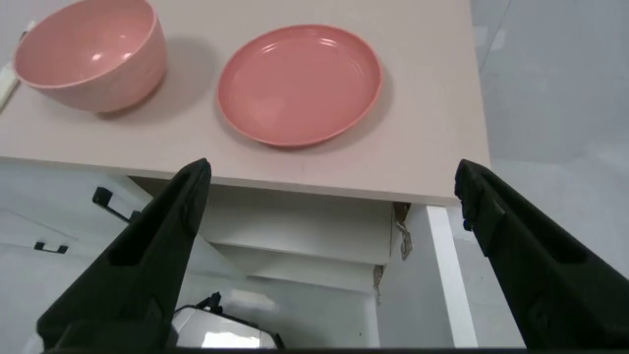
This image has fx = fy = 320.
Where in the image do you see a plate, and how far from the camera (in centimeters)?
column 298, row 85, 36 centimetres
how far the point at column 312, row 92 from the point at column 498, row 309
No need to be exact. Answer in a sentence.
The distance is about 87 centimetres.
